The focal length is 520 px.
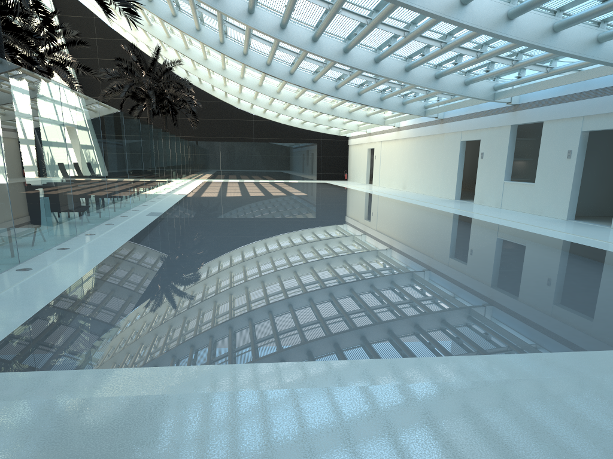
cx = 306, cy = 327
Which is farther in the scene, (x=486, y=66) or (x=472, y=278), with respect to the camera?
(x=486, y=66)

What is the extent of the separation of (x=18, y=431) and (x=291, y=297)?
11.3 ft

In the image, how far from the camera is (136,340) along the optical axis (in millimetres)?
4416

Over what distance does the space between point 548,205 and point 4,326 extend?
14.4 meters

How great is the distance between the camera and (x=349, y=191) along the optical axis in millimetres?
26823

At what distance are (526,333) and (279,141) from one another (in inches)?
1468

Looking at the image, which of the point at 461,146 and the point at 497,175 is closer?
the point at 497,175

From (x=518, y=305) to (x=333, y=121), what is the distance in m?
30.1

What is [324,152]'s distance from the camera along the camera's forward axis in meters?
39.8

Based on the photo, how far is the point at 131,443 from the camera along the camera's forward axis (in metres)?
2.73

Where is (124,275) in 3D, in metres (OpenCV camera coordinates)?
(-2.38, -0.66, 6.83)

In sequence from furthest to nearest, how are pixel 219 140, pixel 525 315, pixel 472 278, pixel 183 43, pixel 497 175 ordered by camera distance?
pixel 219 140
pixel 183 43
pixel 497 175
pixel 472 278
pixel 525 315

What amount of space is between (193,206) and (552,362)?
14699mm

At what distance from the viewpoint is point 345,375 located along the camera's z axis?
12.2 ft

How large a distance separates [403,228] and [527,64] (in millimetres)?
5010

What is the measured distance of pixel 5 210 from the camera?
6.80 m

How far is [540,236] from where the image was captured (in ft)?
36.4

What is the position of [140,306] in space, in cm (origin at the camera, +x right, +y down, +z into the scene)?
(-172, -21, 543)

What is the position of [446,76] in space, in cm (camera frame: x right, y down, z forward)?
(421, -754, 1570)

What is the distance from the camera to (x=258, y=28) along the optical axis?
1464 centimetres

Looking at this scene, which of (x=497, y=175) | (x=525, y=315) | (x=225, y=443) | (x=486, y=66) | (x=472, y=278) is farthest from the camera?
(x=497, y=175)

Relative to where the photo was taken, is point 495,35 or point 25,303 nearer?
point 25,303

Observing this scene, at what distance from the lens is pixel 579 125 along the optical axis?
1345 cm
